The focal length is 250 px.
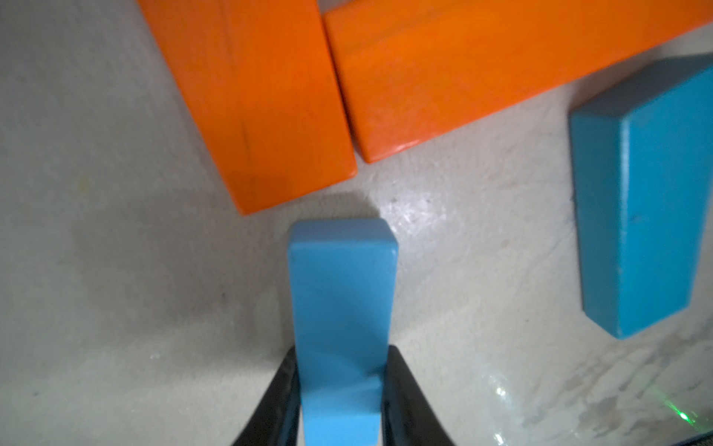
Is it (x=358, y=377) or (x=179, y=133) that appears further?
(x=358, y=377)

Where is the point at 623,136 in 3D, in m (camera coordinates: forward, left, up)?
(0.065, -0.072, 0.020)

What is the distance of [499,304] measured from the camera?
0.335ft

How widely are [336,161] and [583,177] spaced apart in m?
0.08

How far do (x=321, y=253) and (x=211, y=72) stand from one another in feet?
0.15

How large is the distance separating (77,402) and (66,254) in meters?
0.06

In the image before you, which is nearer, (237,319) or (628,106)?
(628,106)

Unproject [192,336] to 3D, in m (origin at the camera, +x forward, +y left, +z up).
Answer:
(0.088, 0.055, -0.039)

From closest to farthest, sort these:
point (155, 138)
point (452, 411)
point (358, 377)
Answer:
point (155, 138), point (358, 377), point (452, 411)

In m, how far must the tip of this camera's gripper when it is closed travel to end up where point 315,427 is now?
0.03

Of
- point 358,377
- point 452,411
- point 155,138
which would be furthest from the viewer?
point 452,411

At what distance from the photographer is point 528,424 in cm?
14.3

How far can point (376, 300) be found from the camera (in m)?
0.07

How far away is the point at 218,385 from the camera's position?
0.10 m

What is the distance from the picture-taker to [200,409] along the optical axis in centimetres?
10.3

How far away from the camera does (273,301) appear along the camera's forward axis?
0.09 meters

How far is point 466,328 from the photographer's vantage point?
0.10m

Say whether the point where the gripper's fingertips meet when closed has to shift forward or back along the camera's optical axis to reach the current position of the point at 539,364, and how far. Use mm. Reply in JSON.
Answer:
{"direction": "forward", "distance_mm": 27}

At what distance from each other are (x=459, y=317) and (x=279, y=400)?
0.240 feet

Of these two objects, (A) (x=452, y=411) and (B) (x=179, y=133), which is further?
(A) (x=452, y=411)

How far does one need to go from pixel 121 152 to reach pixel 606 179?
13.4cm

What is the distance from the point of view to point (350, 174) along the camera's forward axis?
63mm

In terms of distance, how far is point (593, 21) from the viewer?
56 millimetres

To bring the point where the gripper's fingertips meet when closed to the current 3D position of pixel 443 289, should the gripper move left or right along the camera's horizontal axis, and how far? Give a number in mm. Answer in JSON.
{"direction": "right", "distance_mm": 36}

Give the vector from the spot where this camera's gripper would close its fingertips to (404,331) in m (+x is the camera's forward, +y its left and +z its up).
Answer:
(0.005, -0.022, 0.007)

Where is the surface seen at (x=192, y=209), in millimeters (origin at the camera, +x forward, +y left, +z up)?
(71, 44, 2)

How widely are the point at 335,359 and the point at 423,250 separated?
0.04 metres
